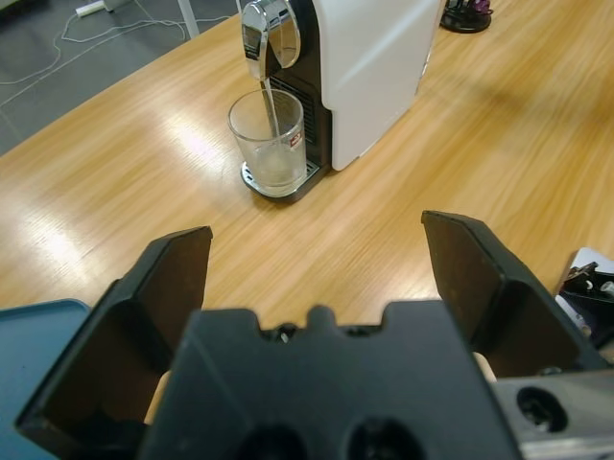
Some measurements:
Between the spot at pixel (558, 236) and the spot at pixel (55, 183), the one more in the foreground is the spot at pixel (558, 236).
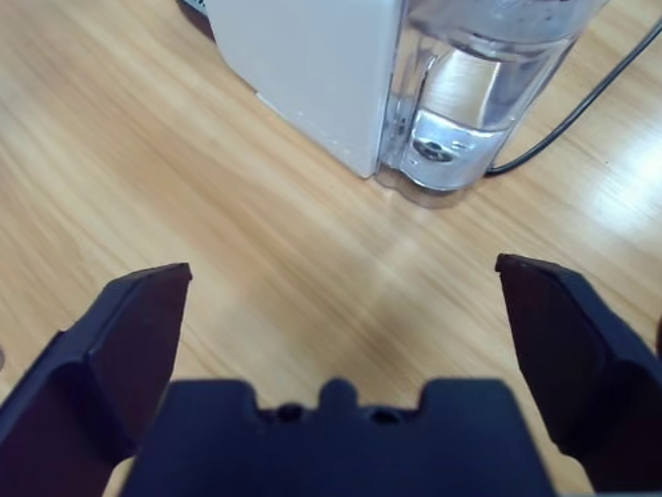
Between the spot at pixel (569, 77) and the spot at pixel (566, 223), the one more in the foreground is the spot at pixel (566, 223).
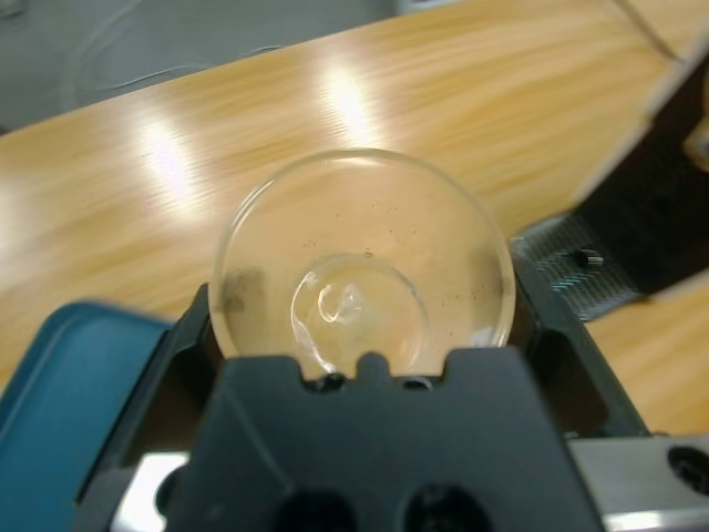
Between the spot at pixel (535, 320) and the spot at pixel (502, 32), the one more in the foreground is the spot at pixel (535, 320).
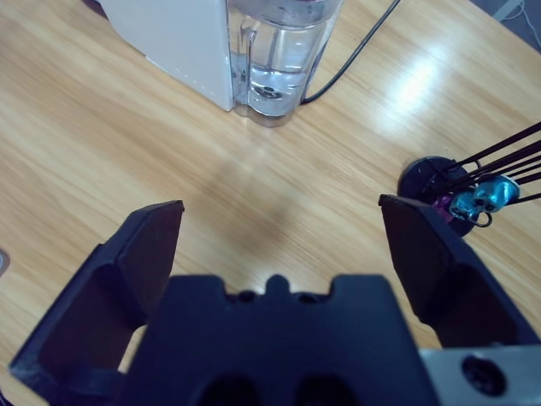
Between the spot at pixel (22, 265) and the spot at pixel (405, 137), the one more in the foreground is the spot at pixel (22, 265).
